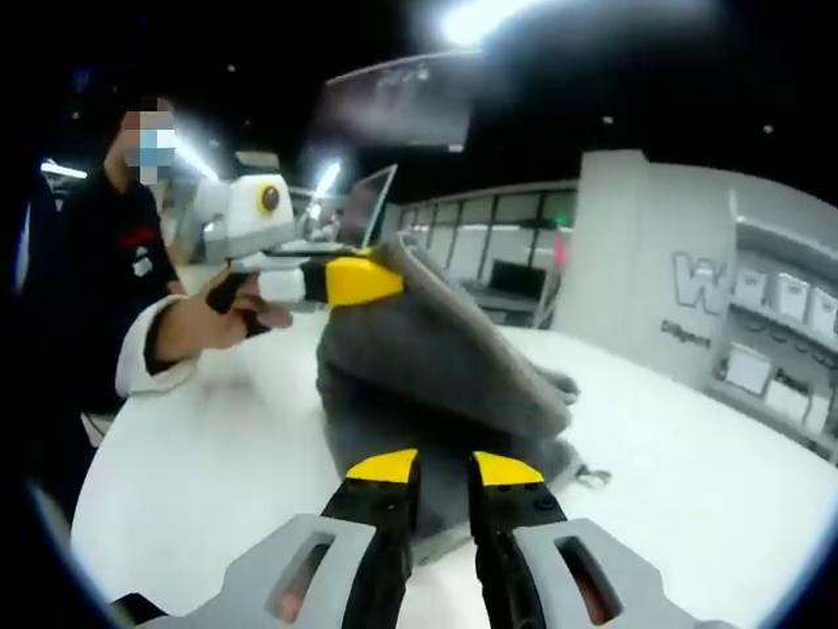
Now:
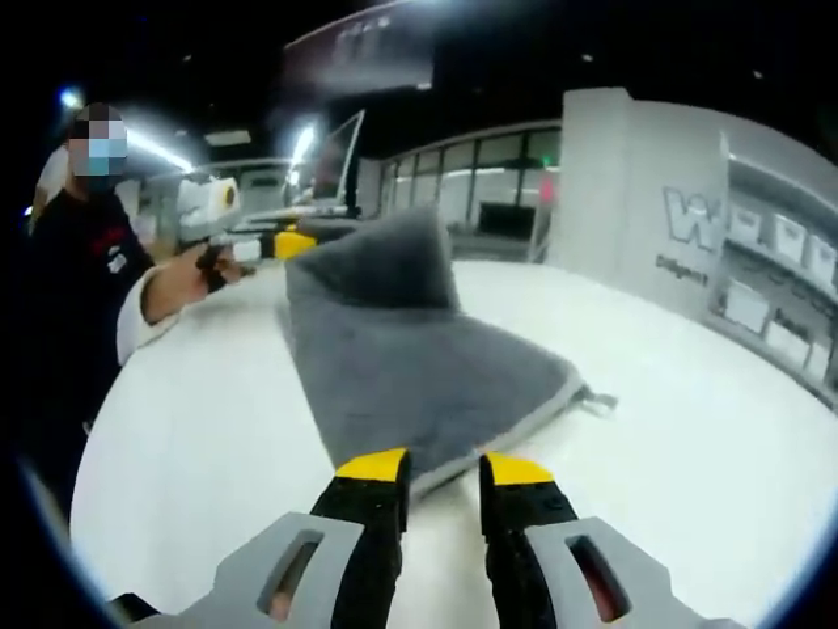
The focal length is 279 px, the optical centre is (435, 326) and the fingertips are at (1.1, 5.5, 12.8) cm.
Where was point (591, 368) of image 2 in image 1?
[589, 444]
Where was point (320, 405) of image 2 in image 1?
[339, 453]
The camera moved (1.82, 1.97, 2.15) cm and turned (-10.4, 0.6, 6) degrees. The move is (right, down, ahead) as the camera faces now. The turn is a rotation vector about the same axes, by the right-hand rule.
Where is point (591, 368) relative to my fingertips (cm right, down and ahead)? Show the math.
In image 1: (589, 444)
Lens distortion: too large to triangulate
Estimated depth: about 26.6 cm
Right of the camera: about 16.8 cm
Down from the camera: about 4.6 cm
From the fingertips = (right, down, depth) - fingertips = (16.8, 4.6, 26.6) - (1.1, 5.5, 12.8) = (15.7, -0.9, 13.8) cm
If I closed now, would that point be between the fingertips? no
